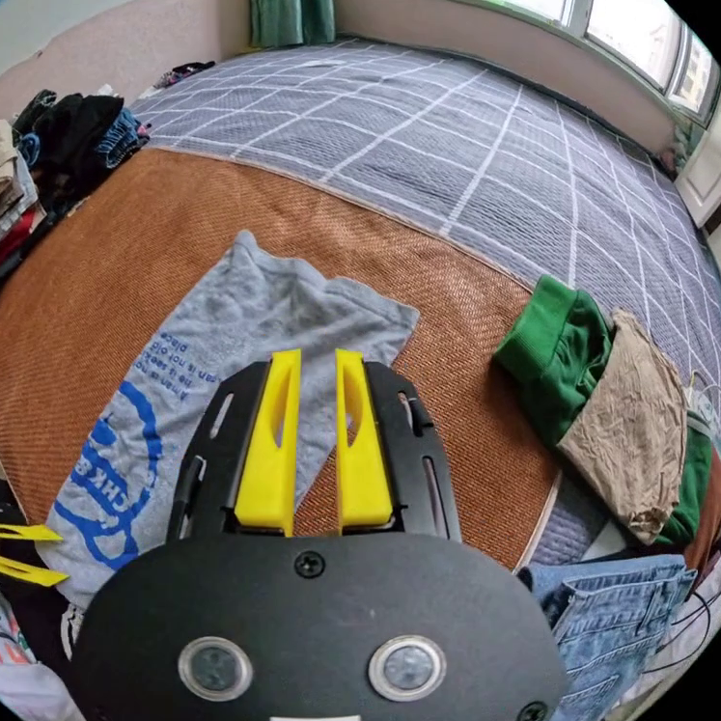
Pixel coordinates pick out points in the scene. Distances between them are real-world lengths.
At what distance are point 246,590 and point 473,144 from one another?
75.9 cm

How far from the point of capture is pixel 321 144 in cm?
42.7

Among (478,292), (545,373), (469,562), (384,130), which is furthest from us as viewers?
(384,130)

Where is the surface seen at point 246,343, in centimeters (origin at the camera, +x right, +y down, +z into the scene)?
(-12.5, -1.9, 28.3)

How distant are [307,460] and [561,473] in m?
0.287

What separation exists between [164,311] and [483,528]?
44.7cm

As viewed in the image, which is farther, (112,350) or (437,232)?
(437,232)

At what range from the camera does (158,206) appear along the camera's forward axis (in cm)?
34.9

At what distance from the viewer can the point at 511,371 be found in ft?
0.901

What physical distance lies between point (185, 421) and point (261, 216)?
0.300 m

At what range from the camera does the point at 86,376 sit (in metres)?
0.243

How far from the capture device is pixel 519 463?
0.256m

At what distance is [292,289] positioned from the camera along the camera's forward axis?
0.309 metres

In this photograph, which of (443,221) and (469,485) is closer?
(469,485)

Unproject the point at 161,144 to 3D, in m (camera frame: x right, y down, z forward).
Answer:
(-0.473, -0.541, 0.422)

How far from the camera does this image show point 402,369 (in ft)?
0.939

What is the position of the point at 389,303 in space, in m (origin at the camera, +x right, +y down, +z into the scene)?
(0.035, -0.066, 0.314)

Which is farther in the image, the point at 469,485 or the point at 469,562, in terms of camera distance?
the point at 469,485

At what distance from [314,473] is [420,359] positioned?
0.526ft

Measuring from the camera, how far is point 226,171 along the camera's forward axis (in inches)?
15.14

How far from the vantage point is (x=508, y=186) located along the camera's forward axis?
423 mm

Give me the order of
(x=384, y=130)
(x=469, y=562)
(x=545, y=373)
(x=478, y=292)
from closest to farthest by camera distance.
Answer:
(x=469, y=562), (x=545, y=373), (x=478, y=292), (x=384, y=130)

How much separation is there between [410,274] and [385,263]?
0.115 feet
